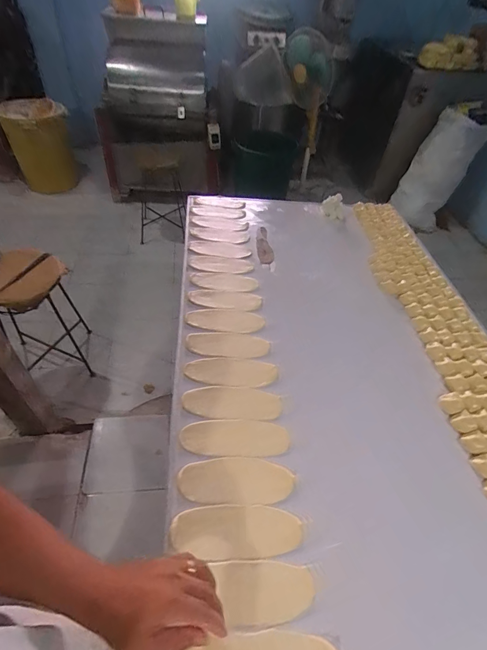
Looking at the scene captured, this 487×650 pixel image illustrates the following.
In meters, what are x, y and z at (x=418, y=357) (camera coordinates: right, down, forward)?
(0.406, 0.075, 0.810)

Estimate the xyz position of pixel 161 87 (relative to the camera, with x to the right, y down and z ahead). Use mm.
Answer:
(-547, -1586, 2337)

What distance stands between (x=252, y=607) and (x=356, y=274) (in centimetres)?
78.0

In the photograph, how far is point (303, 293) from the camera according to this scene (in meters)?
0.914

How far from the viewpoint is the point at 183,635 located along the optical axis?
367mm

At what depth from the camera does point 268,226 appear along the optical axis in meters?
1.192

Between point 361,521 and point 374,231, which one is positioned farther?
point 374,231

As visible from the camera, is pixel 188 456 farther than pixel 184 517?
Yes

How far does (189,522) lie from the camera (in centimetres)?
53.2

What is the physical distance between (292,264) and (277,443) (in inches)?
21.62

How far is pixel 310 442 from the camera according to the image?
0.649 metres

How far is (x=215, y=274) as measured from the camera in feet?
3.151

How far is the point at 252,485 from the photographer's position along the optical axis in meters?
0.584

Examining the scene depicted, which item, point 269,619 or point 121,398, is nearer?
point 269,619

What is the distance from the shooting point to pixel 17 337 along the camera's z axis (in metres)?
1.646

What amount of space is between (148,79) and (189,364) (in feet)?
7.498

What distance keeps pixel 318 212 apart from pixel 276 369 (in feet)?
2.422

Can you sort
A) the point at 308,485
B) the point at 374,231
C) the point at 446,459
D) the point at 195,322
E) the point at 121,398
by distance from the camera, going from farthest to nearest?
the point at 121,398 > the point at 374,231 > the point at 195,322 > the point at 446,459 > the point at 308,485

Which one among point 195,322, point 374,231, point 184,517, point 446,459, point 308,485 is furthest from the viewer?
point 374,231

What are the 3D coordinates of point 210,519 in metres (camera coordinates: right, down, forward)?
(-0.052, 0.300, 0.540)

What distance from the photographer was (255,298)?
0.912m

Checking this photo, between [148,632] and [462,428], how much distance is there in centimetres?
63.8

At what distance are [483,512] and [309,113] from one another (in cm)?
266.5
